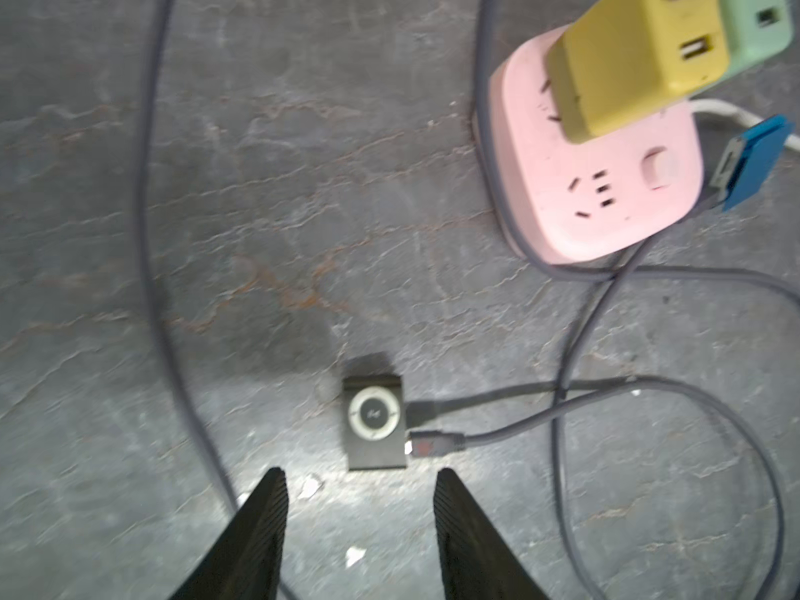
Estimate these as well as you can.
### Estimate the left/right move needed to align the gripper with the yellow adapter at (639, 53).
right: 3.7 inches

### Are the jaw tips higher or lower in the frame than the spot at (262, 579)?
higher

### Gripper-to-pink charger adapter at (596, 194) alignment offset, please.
right: 4.2 inches and up: 2.3 inches

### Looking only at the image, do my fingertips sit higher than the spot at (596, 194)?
no

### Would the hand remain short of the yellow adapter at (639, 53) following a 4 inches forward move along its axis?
no

